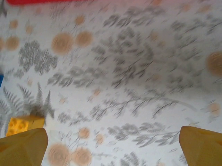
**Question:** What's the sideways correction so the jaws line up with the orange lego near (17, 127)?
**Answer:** Around 0.138 m to the left.

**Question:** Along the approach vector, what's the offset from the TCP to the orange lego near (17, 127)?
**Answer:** It's 0.081 m.

